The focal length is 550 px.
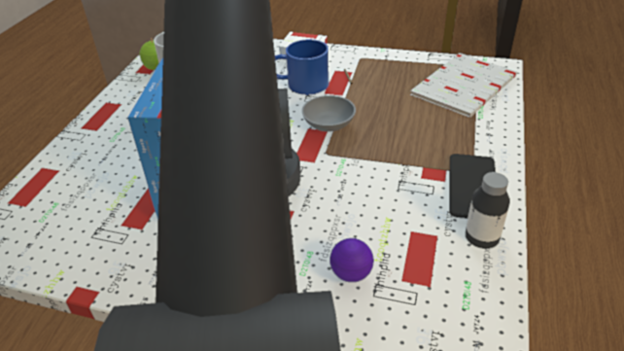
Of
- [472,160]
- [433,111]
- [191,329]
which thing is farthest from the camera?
[433,111]

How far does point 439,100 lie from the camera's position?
3.335 feet

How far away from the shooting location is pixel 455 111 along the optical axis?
1004 millimetres

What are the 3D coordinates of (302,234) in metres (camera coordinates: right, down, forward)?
(-0.013, 0.084, 0.788)

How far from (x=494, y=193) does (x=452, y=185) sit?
5.48 inches

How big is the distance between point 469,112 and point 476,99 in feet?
0.145

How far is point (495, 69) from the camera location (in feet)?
3.583

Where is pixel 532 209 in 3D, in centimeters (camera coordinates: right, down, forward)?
(82.1, 12.7, 211.8)

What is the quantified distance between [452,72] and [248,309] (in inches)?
36.02

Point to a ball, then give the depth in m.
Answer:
(351, 260), 0.685 m

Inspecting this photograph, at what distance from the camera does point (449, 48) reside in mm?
2791

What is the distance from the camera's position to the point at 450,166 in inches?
34.54

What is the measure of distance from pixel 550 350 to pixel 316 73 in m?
1.173

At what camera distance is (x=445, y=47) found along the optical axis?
2793 mm

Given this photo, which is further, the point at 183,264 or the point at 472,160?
the point at 472,160

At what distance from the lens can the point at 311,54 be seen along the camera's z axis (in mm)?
1098

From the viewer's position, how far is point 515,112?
3.281ft

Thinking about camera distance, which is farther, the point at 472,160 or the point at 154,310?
the point at 472,160

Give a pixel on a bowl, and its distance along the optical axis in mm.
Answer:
[329, 113], 1006 mm

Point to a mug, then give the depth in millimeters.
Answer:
(306, 70), 1033 millimeters

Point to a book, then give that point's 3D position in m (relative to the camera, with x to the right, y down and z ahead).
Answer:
(464, 85), at (0.285, -0.170, 1.054)
